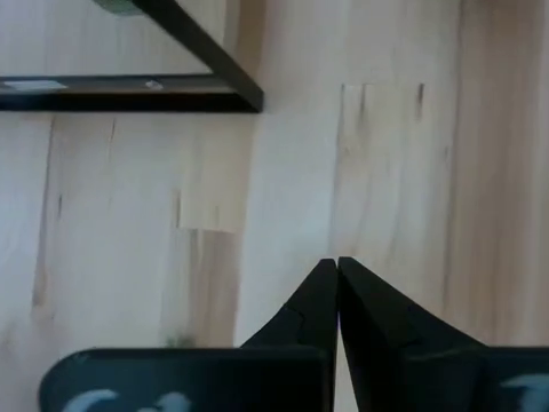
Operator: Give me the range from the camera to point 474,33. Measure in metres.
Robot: About 0.163 metres from the camera.
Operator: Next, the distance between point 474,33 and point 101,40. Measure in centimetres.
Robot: Around 16.9 centimetres, point to point.
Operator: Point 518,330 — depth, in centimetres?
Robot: Approximately 15.1 centimetres.
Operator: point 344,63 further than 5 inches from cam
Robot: Yes.
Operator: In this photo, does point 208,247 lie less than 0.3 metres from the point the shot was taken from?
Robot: Yes.
